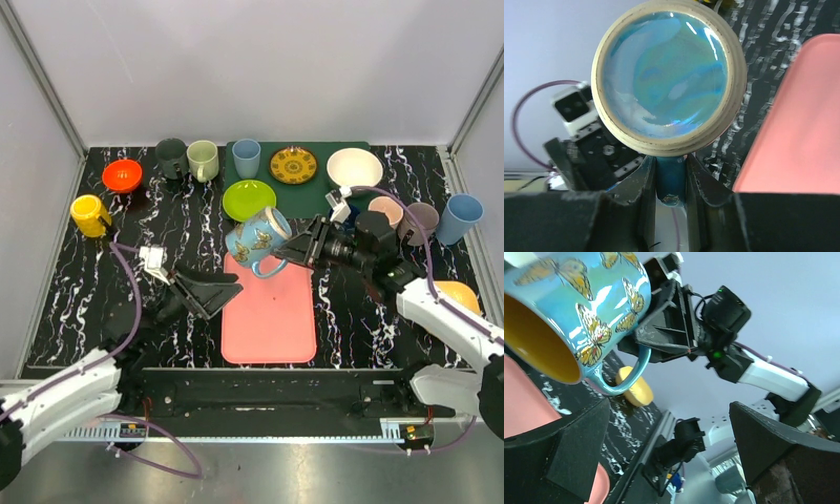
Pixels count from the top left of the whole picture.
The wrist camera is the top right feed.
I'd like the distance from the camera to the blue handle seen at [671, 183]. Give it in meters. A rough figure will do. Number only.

0.11

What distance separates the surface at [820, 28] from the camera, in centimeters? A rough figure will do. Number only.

29

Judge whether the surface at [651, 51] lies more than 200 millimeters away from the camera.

No

